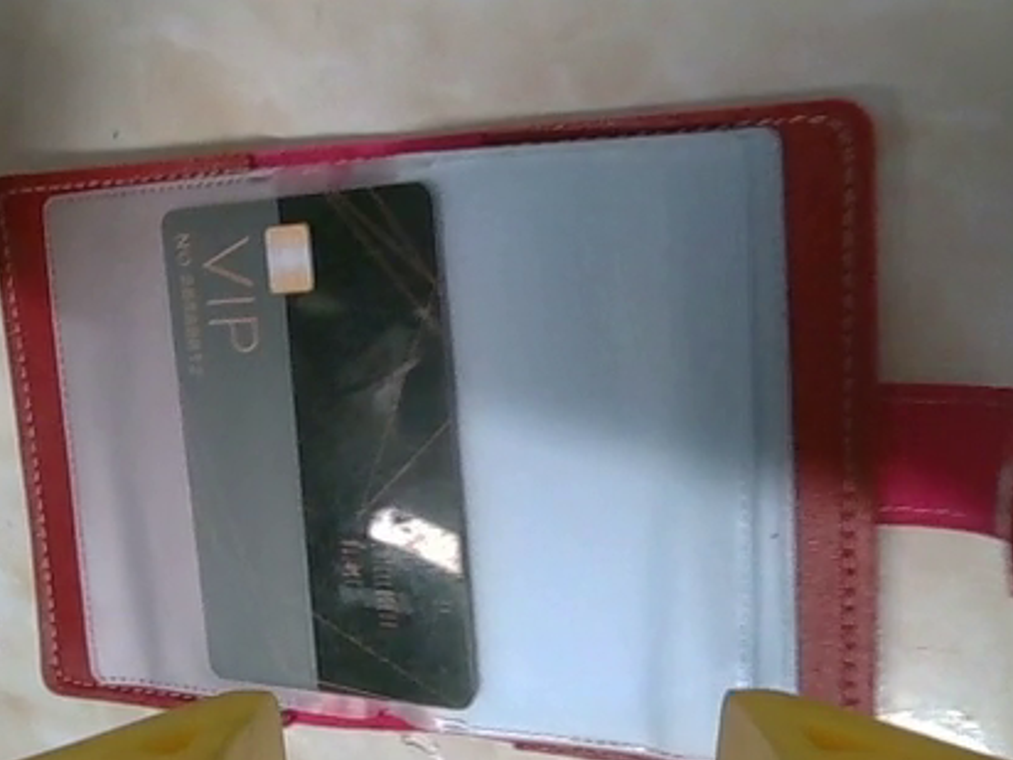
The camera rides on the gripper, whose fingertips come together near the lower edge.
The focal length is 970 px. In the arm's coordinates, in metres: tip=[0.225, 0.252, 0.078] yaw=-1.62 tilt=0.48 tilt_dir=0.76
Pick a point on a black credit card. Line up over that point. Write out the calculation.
Black credit card: pixel (323, 436)
Where the gripper would land: (648, 535)
Offset right in the image ≈ -0.058 m
Offset up in the image ≈ 0.013 m
Image right, in the arm's axes = (cos(yaw), sin(yaw)) = (cos(-1.62), sin(-1.62)) = (-0.049, -0.999)
Image up, in the arm's axes = (-sin(yaw), cos(yaw)) = (0.999, -0.049)
Move = offset right × image right + offset up × image up = -0.058 × (-0.049, -0.999) + 0.013 × (0.999, -0.049) = (0.016, 0.057) m
New position = tip + move = (0.225, 0.252) + (0.016, 0.057) = (0.241, 0.309) m
Distance to move = √(0.016² + 0.057²) = 0.059 m
Already lined up (within 0.02 m)? 0.059 ≥ 0.02, so no
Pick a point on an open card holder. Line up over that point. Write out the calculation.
Open card holder: pixel (623, 436)
Where the gripper would land: (648, 535)
Offset right in the image ≈ -0.005 m
Offset up in the image ≈ 0.016 m
Image right, in the arm's axes = (cos(yaw), sin(yaw)) = (cos(-1.62), sin(-1.62)) = (-0.049, -0.999)
Image up, in the arm's axes = (-sin(yaw), cos(yaw)) = (0.999, -0.049)
Move = offset right × image right + offset up × image up = -0.005 × (-0.049, -0.999) + 0.016 × (0.999, -0.049) = (0.016, 0.004) m
New position = tip + move = (0.225, 0.252) + (0.016, 0.004) = (0.241, 0.256) m
Distance to move = √(0.016² + 0.004²) = 0.016 m
Already lined up (within 0.02 m)? 0.016 < 0.02, so yes
